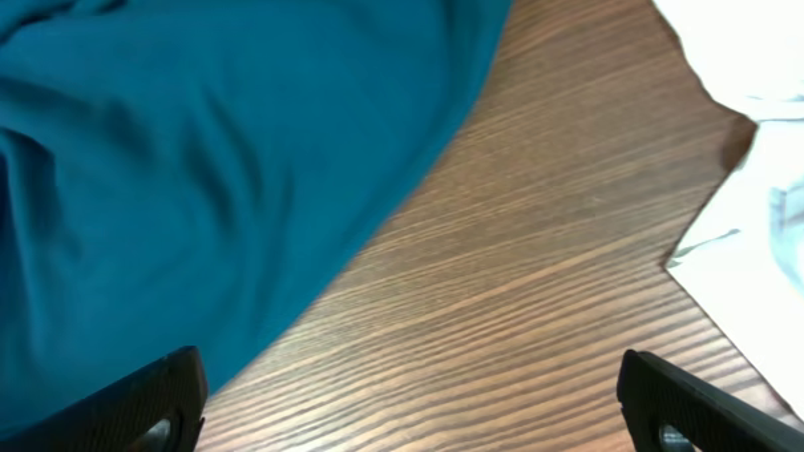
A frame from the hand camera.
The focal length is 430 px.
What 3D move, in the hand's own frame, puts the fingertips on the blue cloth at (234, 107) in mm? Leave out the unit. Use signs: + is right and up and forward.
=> -116, +20, +193
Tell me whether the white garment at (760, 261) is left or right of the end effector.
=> right
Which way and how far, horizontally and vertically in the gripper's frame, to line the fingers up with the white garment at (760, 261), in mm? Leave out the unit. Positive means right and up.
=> +187, -52
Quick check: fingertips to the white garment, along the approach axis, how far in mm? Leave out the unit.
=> 133
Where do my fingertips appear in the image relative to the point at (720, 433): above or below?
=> above
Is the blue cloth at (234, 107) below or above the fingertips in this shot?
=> above
